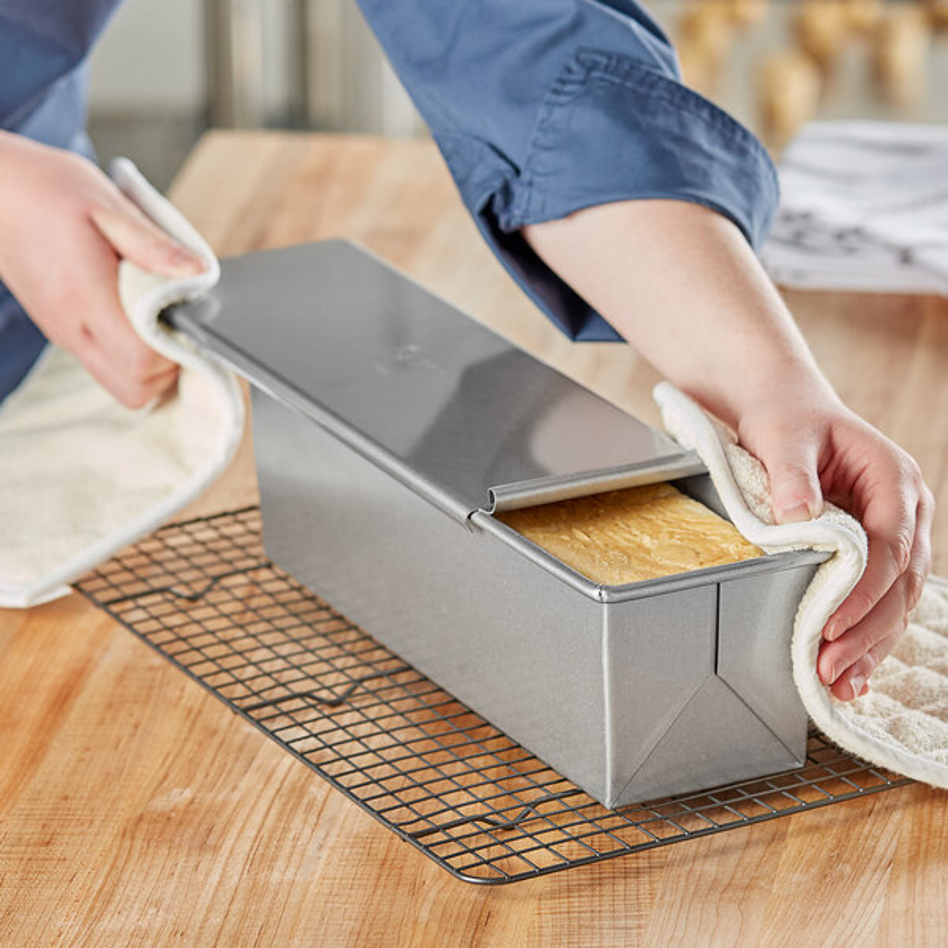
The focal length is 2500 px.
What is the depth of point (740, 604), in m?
0.985
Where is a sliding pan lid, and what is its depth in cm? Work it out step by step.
Pixel: (416, 379)
Opposite edges: (184, 304), (695, 470)
Size in pixels = √((695 − 184)² + (470 − 304)²) = 537 px
Physical size ≈ 24.5 cm
Distance from the camera = focal length × physical size ÷ size in pixels = 2500 × 24.5 ÷ 537 = 114.1 cm
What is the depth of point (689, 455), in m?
1.054
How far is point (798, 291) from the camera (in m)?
1.566
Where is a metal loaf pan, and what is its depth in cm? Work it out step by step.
Pixel: (465, 579)
Opposite edges: (223, 280), (768, 773)
Size in pixels = √((768 − 223)² + (773 − 280)²) = 735 px
Physical size ≈ 31.4 cm
Distance from the camera = focal length × physical size ÷ size in pixels = 2500 × 31.4 ÷ 735 = 106.8 cm
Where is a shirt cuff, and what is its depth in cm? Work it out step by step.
Pixel: (613, 165)
Opposite edges: (474, 215), (743, 127)
Size in pixels = √((743 − 474)² + (215 − 127)²) = 283 px
Physical size ≈ 13.7 cm
Distance from the camera = focal length × physical size ÷ size in pixels = 2500 × 13.7 ÷ 283 = 121.0 cm
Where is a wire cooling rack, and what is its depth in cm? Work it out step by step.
Pixel: (408, 716)
Opposite edges: (86, 577), (895, 786)
Size in pixels = √((895 − 86)² + (786 − 577)²) = 836 px
Physical size ≈ 36.1 cm
Distance from the camera = focal length × physical size ÷ size in pixels = 2500 × 36.1 ÷ 836 = 108.0 cm
